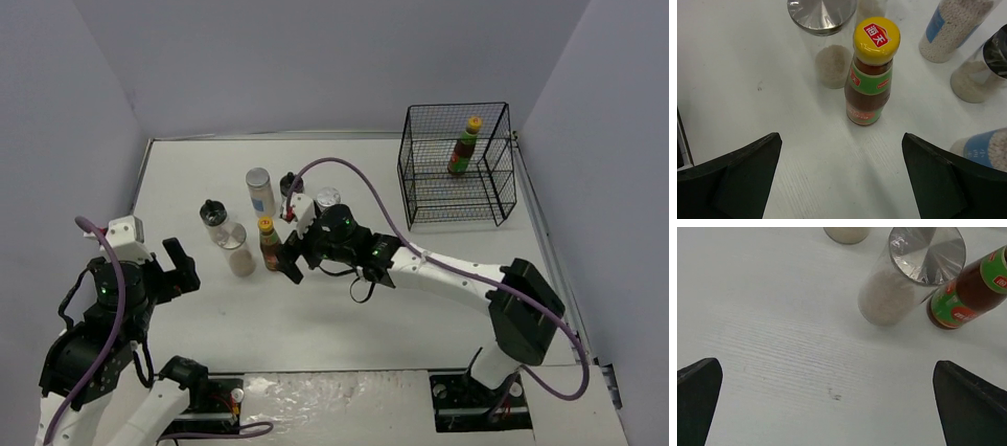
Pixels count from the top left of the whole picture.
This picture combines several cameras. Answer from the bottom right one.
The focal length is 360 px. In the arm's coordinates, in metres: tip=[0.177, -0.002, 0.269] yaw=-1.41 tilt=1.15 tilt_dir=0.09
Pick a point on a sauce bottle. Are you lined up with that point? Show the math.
Sauce bottle: at (991, 278)
Going straight down, the gripper lands at: (799, 401)
Error right in the image ≈ 0.161 m
Error up in the image ≈ 0.101 m
Image right, in the arm's axes = (cos(yaw), sin(yaw)) = (cos(-1.41), sin(-1.41)) = (0.160, -0.987)
Image up, in the arm's axes = (-sin(yaw), cos(yaw)) = (0.987, 0.160)
Move = error right × image right + error up × image up = 0.161 × (0.160, -0.987) + 0.101 × (0.987, 0.160) = (0.125, -0.143) m
Target = tip + move = (0.177, -0.002) + (0.125, -0.143) = (0.302, -0.145) m
Length of the move = √(0.125² + (-0.143)²) = 0.190 m
Lined up (within 0.02 m)? 0.190 ≥ 0.02, so no
